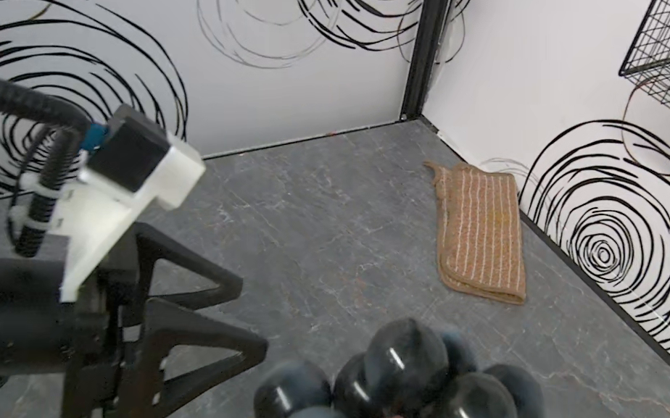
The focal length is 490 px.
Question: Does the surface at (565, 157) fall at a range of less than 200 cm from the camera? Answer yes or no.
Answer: yes

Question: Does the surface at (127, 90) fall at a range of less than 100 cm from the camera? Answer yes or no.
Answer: yes

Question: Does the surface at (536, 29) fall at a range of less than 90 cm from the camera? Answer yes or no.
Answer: yes

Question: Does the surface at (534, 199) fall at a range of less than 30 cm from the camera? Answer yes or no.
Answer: no

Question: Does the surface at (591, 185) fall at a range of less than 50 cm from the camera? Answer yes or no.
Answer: no

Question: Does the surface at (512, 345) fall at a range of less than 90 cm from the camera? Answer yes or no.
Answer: yes

